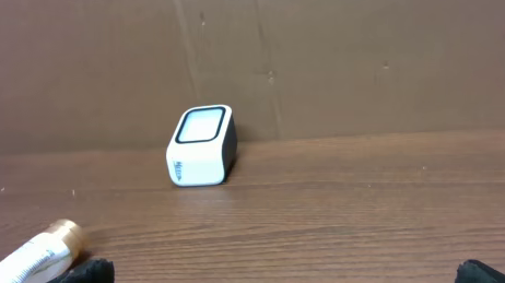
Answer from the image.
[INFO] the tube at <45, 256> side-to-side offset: left: 25.1 cm
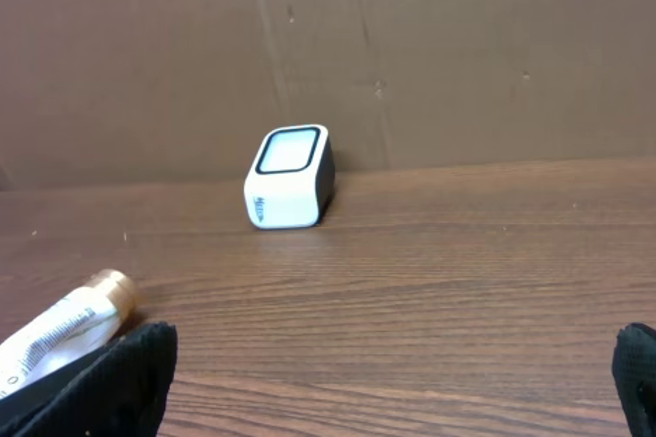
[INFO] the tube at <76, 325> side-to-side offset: left: 25.6 cm
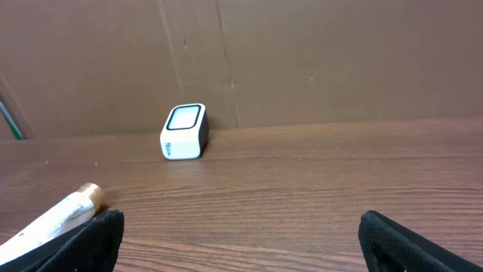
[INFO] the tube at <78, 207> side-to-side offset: left: 25.0 cm
